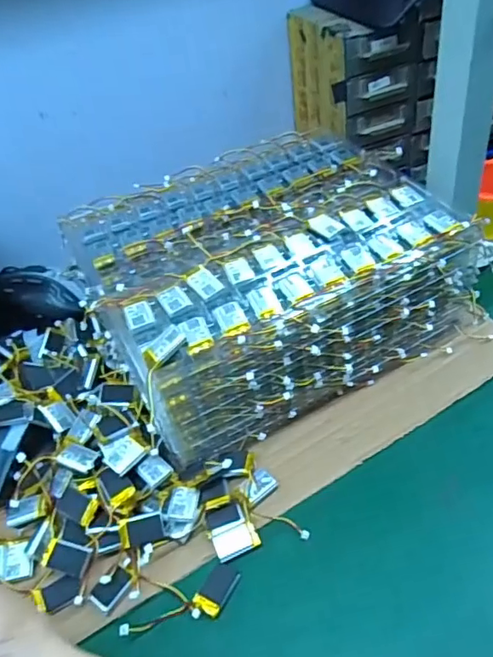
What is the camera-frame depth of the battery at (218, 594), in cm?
36.3
